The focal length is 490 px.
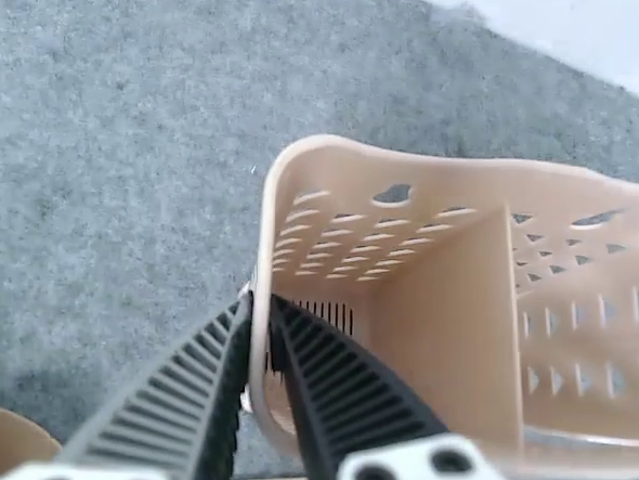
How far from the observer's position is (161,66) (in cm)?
30.2

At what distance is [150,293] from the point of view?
0.276 metres

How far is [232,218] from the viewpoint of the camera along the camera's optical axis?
0.983 feet

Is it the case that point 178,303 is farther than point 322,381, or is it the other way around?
point 178,303

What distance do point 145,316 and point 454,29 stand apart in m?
0.290

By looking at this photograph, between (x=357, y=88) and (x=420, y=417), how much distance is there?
29.6cm

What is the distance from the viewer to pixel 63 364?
0.850 ft

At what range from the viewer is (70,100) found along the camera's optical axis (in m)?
0.290

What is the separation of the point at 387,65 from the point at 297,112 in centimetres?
7.6

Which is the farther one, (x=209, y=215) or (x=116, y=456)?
(x=209, y=215)

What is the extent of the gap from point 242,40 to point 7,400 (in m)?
0.252

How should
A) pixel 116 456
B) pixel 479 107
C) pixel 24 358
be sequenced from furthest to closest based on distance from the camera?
pixel 479 107
pixel 24 358
pixel 116 456

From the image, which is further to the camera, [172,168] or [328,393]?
[172,168]

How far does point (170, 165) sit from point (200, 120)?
0.035 metres

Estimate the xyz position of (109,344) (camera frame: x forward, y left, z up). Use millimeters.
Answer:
(266, 115, -57)

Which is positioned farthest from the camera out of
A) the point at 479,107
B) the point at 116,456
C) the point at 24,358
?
the point at 479,107

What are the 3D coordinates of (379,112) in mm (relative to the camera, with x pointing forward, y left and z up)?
(352, -42, 90)

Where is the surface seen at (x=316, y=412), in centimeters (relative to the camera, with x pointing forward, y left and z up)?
(8.9, 0.1, -3.1)

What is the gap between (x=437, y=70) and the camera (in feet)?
1.183

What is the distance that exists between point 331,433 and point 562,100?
37.7 centimetres

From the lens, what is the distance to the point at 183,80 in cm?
30.5

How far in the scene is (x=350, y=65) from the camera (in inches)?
13.61

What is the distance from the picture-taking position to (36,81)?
0.948 ft
